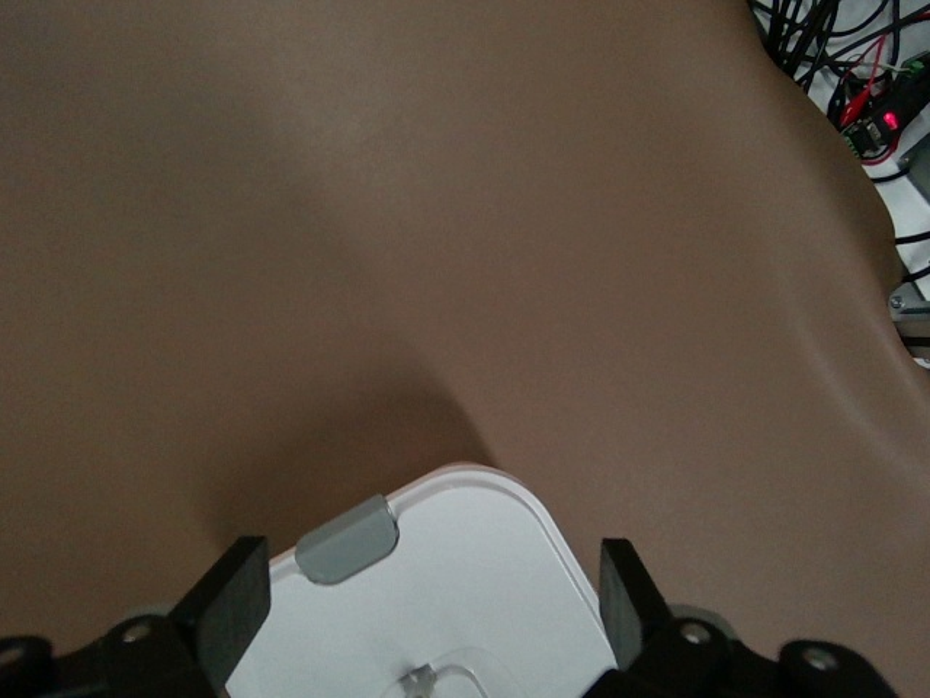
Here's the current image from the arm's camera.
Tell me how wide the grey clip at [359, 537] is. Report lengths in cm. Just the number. 3.5
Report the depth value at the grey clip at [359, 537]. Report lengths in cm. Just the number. 34.5
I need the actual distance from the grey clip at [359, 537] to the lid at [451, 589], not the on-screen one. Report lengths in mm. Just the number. 67
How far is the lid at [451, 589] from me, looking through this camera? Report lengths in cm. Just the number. 35.4
